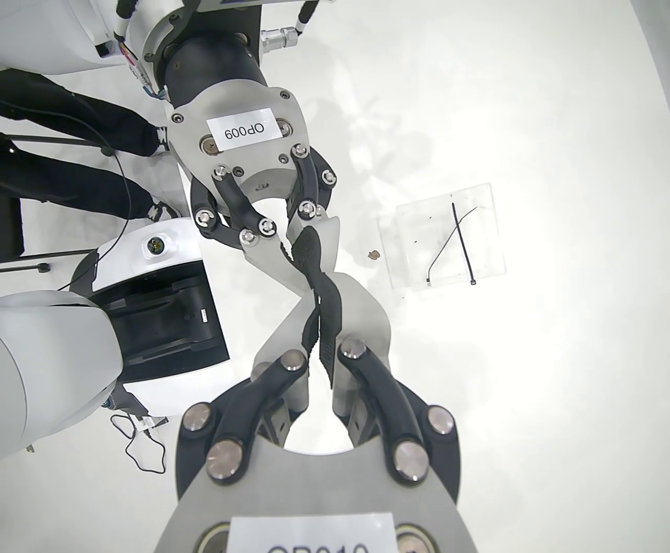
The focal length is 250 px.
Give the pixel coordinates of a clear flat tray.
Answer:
(488, 199)

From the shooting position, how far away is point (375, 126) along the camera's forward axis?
0.300 metres

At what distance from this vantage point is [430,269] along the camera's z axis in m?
0.302

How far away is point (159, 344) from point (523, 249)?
2.680 ft

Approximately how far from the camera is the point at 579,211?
0.861ft

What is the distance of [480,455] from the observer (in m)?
0.305

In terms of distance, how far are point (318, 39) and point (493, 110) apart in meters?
0.228

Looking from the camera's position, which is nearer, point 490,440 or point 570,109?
point 570,109

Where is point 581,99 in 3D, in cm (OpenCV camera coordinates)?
(27.4, -18.5, 25.2)

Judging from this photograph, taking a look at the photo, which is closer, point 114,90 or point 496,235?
point 496,235

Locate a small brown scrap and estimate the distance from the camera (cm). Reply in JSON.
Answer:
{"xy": [373, 254], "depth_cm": 31.6}

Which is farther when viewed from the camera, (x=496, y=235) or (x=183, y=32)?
(x=496, y=235)

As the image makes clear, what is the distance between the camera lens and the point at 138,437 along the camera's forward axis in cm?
119.5

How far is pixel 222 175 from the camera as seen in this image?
12.5cm

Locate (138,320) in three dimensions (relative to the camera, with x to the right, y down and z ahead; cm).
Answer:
(-52.5, 14.4, 66.5)

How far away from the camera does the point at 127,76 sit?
101.3cm

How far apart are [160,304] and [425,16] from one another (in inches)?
31.06

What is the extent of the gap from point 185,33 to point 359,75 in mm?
235

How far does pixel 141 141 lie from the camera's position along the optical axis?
0.899 meters
